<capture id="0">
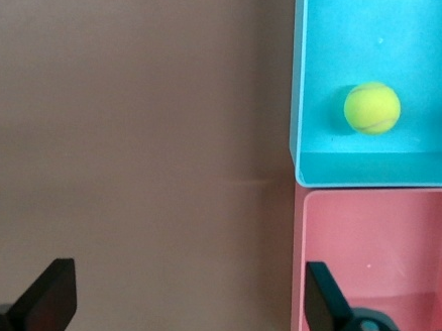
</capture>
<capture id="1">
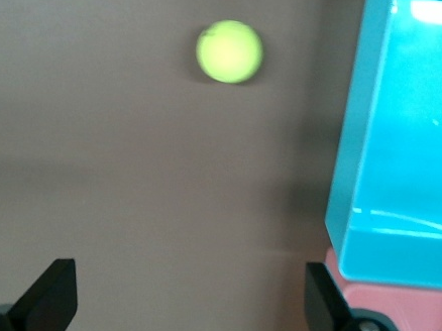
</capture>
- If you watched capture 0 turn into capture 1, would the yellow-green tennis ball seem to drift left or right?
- Left
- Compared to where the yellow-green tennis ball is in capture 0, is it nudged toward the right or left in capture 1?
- Left
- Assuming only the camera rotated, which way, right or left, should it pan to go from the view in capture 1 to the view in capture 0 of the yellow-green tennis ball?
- Left
